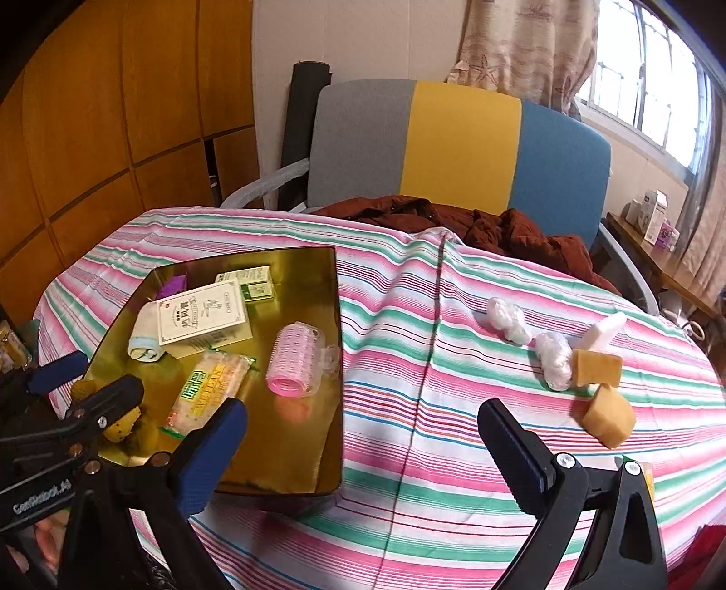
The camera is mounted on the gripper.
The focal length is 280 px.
What's the distance from my viewpoint to the spot at 225,338 (inches)?
=> 10.5 in from the camera.
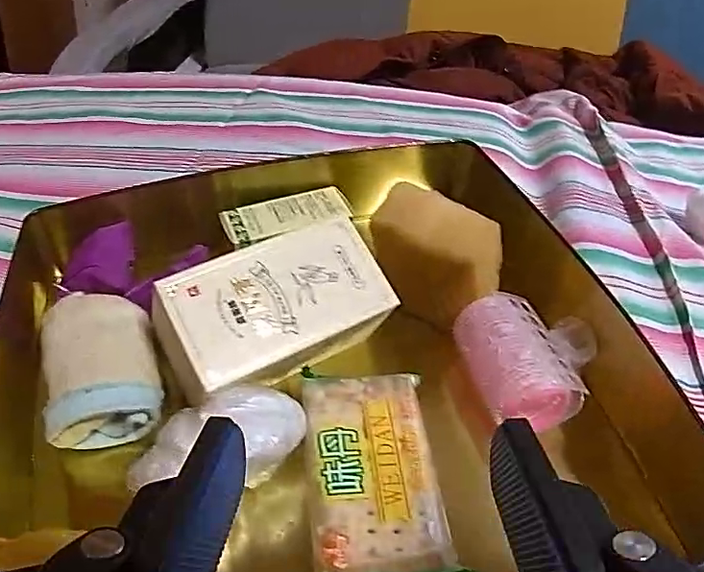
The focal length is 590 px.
What's the distance from my viewpoint to the spot at 334,22 (inches)?
=> 38.3 in from the camera.
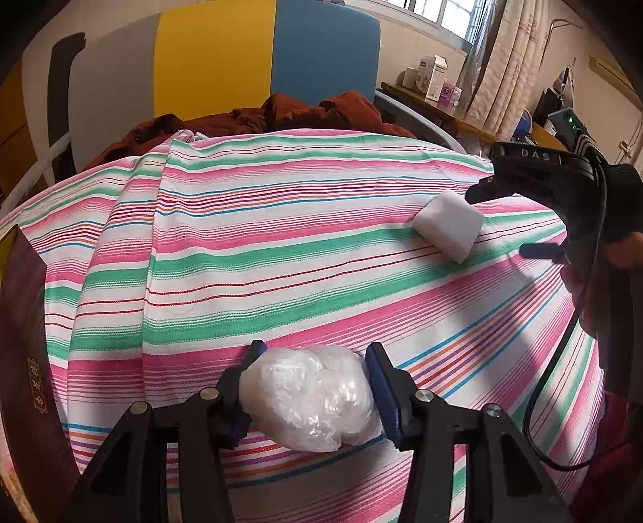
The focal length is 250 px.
What's the distance from my viewpoint to the spot at 394,251 (inches)?
=> 7.3 in from the camera.
